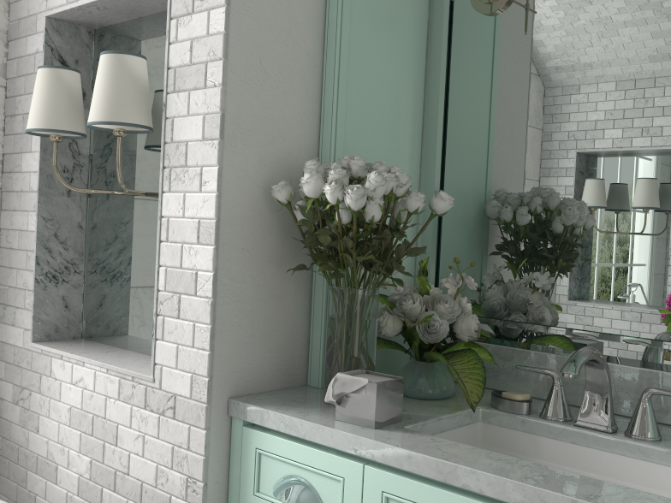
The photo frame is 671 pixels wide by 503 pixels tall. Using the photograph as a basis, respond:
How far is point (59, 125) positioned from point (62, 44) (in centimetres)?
41

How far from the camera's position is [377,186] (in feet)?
5.95

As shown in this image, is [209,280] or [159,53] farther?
[159,53]

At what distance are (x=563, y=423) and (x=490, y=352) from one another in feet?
1.32

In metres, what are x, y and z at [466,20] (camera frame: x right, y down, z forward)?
(0.41, -0.71, 2.35)

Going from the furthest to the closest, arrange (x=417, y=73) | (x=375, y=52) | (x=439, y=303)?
(x=417, y=73)
(x=375, y=52)
(x=439, y=303)

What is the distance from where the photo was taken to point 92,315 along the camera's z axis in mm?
2625

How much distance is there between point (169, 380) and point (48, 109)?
0.93 metres

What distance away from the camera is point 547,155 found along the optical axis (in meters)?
2.16

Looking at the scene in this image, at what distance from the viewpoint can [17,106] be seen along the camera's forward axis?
104 inches

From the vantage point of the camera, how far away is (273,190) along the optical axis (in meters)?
1.97

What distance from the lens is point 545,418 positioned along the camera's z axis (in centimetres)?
192

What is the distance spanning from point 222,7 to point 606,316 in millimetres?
1292

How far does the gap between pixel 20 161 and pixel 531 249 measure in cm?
173

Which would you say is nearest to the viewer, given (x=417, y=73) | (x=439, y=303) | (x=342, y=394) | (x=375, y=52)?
(x=342, y=394)

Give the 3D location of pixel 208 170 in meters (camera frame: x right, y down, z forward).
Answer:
(-0.32, -0.21, 1.92)

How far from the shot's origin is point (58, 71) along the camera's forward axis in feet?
7.58

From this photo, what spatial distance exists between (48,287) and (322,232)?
1178 millimetres

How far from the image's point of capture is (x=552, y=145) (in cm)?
215

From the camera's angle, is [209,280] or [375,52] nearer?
[209,280]

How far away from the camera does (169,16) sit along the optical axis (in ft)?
6.69

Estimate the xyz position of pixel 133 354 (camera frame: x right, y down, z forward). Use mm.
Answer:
(-643, 327, 2402)
